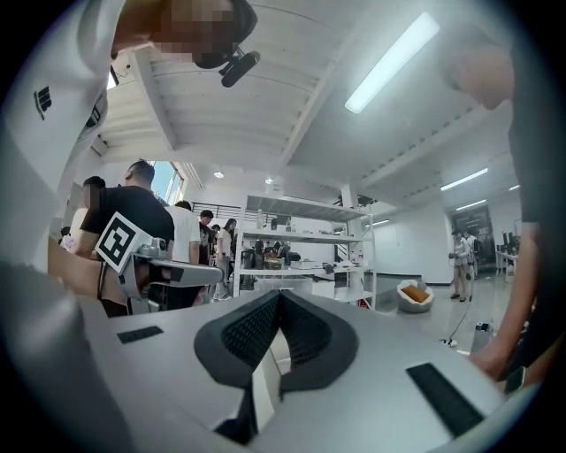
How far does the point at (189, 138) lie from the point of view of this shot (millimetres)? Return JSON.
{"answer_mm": 1766}
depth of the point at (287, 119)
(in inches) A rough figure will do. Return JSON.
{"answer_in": 61}
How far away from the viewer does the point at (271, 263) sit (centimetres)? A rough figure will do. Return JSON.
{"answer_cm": 138}
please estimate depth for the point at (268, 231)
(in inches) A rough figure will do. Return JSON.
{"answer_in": 56}
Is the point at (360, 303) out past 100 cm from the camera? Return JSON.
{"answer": true}
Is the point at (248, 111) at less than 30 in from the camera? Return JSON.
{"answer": false}
